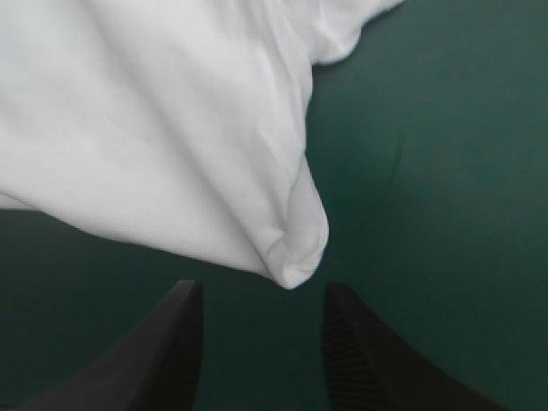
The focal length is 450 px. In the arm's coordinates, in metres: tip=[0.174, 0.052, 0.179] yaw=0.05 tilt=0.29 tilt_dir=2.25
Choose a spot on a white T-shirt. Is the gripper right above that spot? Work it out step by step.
White T-shirt: at (143, 121)
Spot straight below the gripper: (289, 247)
Error right in the image ≈ -0.072 m
Error up in the image ≈ 0.054 m
Image right, in the arm's axes = (cos(yaw), sin(yaw)) = (cos(0.05), sin(0.05)) = (0.999, 0.050)
Image up, in the arm's axes = (-sin(yaw), cos(yaw)) = (-0.050, 0.999)
Move = error right · image right + error up · image up = -0.072 · (0.999, 0.050) + 0.054 · (-0.050, 0.999) = (-0.075, 0.050) m
Goal = tip + move = (0.174, 0.052) + (-0.075, 0.050) = (0.099, 0.102) m
Length of the move = √((-0.075)² + 0.050²) = 0.090 m
Lined up (within 0.02 m)? 0.090 ≥ 0.02, so no
